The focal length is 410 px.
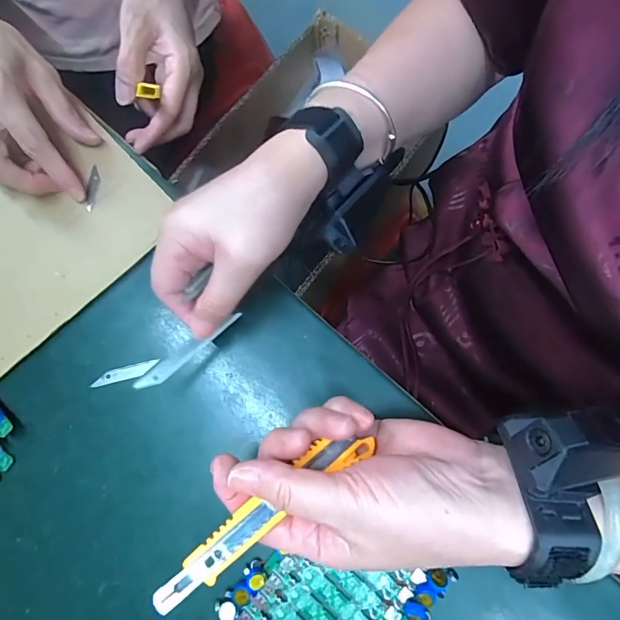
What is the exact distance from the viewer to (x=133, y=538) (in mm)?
269

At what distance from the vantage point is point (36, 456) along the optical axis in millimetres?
286

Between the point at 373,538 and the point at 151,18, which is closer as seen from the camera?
the point at 373,538

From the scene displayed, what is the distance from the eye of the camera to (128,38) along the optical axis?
328 millimetres

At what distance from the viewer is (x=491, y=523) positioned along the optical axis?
181 millimetres

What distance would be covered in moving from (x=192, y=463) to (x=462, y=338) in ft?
0.799

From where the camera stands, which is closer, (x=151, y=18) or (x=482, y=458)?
(x=482, y=458)

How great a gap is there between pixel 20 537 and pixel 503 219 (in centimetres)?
38.4

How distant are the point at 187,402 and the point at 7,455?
0.128 m

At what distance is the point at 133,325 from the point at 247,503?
6.45 inches

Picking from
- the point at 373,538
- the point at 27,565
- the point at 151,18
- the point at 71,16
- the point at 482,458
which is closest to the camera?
the point at 373,538

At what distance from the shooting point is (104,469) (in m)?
0.281

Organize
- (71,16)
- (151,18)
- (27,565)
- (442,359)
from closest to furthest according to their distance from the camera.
(27,565) → (151,18) → (442,359) → (71,16)

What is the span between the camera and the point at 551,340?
302mm

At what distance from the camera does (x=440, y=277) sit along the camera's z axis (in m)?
0.379

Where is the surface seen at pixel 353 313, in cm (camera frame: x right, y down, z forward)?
(4.5, 0.4, 42.0)

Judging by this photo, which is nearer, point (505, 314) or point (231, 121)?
point (505, 314)

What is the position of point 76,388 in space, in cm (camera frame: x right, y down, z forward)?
(-17.0, 5.7, 29.8)

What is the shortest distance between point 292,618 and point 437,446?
5.87 inches

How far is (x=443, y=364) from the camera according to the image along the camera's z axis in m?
0.395

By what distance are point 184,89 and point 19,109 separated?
0.396ft

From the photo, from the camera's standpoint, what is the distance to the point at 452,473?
0.634 ft

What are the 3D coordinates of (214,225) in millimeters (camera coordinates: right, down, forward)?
(-55, -49, 236)
